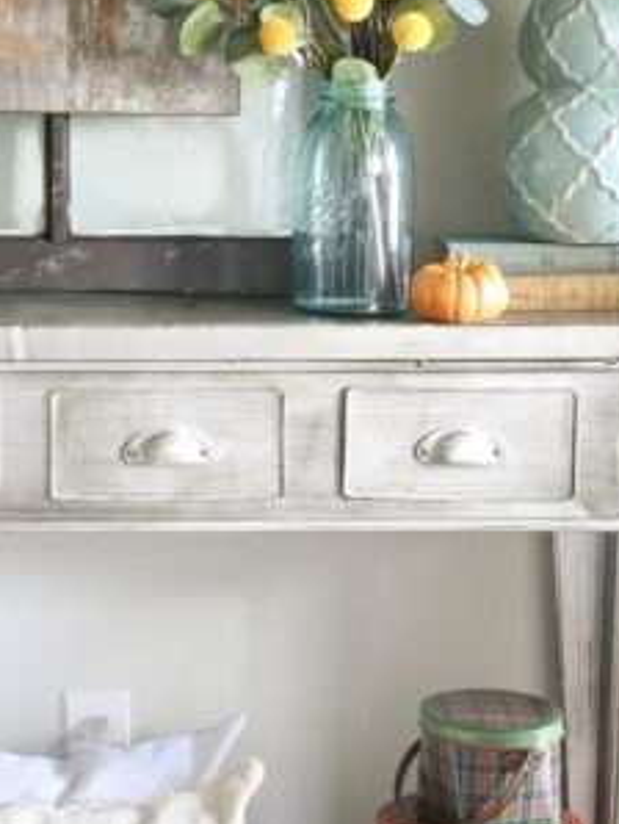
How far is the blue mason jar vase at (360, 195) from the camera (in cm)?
249.2
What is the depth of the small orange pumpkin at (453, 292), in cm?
239.3
